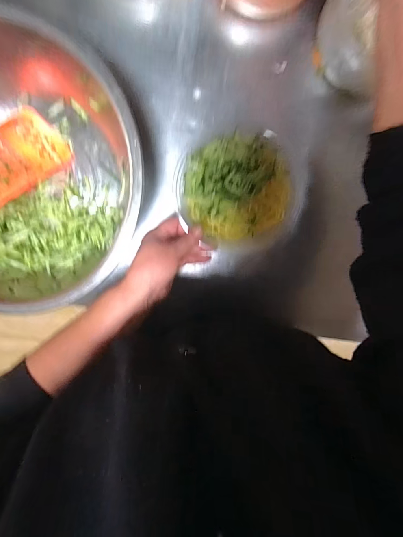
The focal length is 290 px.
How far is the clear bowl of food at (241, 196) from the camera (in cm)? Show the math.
Opposite edges: (174, 189), (294, 189)
Real size ≈ 17.1 cm
Size in the image = 294 - 174 = 120 px
Depth = focal length · real size / size in the image = 290 · 17.1 / 120 = 41.3 cm
